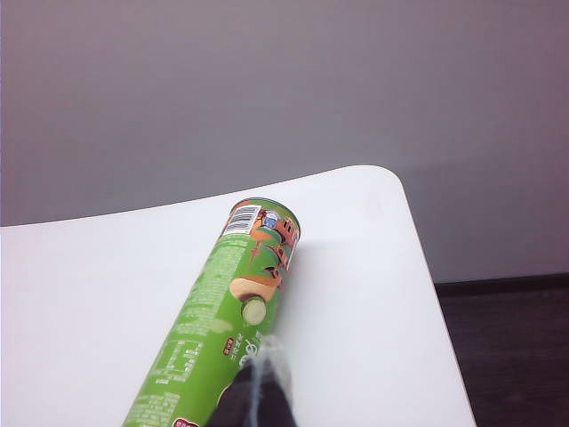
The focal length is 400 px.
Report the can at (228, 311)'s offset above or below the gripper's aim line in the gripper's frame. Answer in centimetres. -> 11.9 cm down
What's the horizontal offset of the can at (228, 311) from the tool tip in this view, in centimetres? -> 3.6 cm left
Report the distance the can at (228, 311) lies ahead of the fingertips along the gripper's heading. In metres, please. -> approx. 0.135 m
